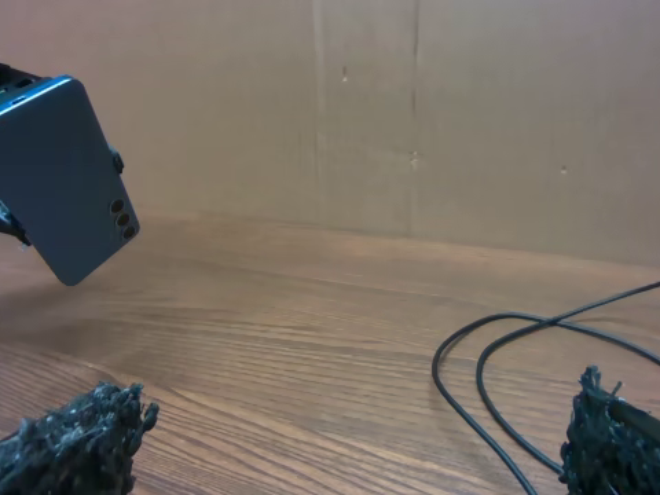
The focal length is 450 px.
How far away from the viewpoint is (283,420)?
34.8 centimetres

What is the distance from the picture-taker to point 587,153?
0.518 meters

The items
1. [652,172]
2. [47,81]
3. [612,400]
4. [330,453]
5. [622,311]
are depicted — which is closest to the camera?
[612,400]

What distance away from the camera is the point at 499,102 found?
1.770 feet

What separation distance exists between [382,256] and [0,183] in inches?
16.77

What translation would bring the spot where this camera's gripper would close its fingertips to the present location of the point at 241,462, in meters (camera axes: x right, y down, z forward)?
(-0.067, 0.116, 0.220)

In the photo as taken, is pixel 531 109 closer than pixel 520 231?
Yes

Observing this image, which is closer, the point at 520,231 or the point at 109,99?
the point at 520,231

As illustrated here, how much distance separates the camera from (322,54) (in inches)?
24.06

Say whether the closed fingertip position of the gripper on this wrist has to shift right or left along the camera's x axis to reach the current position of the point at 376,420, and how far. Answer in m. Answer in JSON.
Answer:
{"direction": "right", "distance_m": 0.030}

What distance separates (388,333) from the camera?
1.452 feet

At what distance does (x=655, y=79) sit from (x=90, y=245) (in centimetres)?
58.2

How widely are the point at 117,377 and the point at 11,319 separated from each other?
7.70 inches

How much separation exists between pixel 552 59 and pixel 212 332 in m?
0.485

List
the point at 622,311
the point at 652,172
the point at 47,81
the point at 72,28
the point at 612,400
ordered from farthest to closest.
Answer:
the point at 72,28
the point at 652,172
the point at 622,311
the point at 47,81
the point at 612,400

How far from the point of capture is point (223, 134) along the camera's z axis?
72.9cm

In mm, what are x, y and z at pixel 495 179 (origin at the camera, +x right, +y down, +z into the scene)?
(220, -90, 576)

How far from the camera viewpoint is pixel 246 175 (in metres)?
0.740

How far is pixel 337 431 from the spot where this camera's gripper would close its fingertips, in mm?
260

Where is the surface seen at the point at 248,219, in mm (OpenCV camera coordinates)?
(-136, -47, 763)

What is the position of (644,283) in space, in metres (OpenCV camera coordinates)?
(0.366, 0.043, 0.494)

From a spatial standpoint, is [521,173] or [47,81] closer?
[47,81]

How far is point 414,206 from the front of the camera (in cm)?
63.8

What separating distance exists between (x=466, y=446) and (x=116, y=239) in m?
0.320

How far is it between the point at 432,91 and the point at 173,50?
411mm

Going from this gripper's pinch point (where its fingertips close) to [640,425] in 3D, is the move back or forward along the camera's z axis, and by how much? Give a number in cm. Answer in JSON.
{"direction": "back", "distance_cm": 2.4}

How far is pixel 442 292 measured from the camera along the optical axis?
506mm
